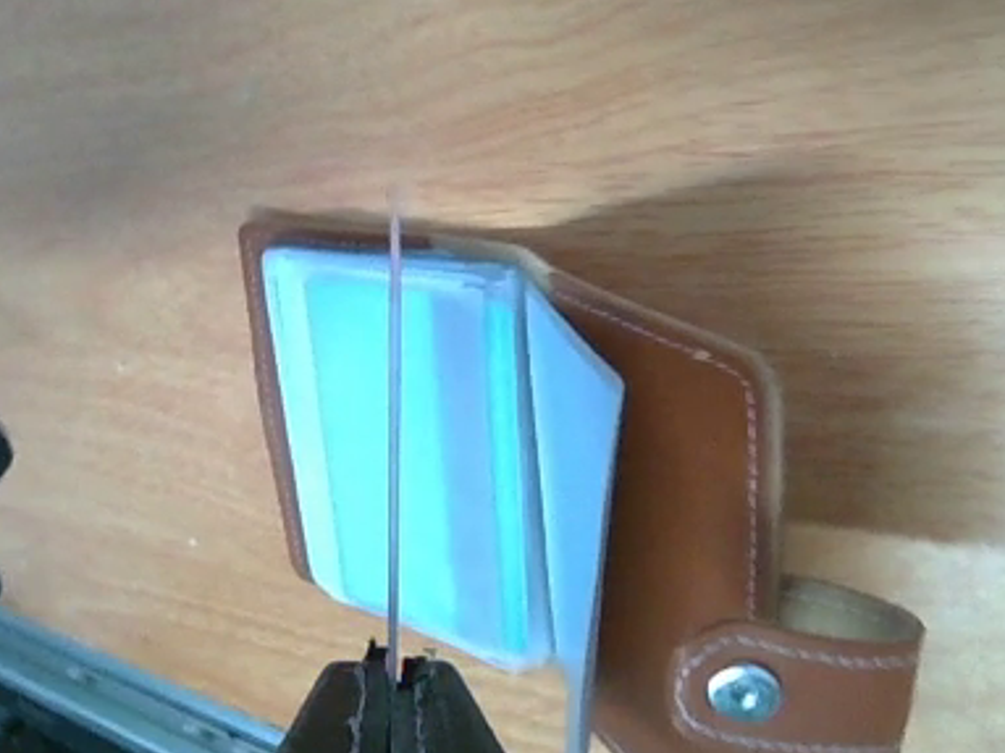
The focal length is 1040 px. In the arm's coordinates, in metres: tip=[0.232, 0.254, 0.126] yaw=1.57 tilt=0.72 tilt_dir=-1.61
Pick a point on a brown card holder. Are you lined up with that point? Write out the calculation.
Brown card holder: pixel (738, 667)
Going straight down, the gripper lands at: (733, 425)
Gap right in the picture ≈ 0.012 m
Gap up in the picture ≈ -0.026 m
Picture right, in the arm's axes = (cos(yaw), sin(yaw)) = (cos(1.57), sin(1.57)) = (0.001, 1.000)
Picture up, in the arm's axes = (-sin(yaw), cos(yaw)) = (-1.000, 0.001)
Move = gap right × picture right + gap up × picture up = 0.012 × (0.001, 1.000) + (-0.026) × (-1.000, 0.001) = (0.026, 0.012) m
New position = tip + move = (0.232, 0.254) + (0.026, 0.012) = (0.258, 0.266) m
Length of the move = √(0.026² + 0.012²) = 0.029 m
Lined up (within 0.02 m)? 0.029 ≥ 0.02, so no
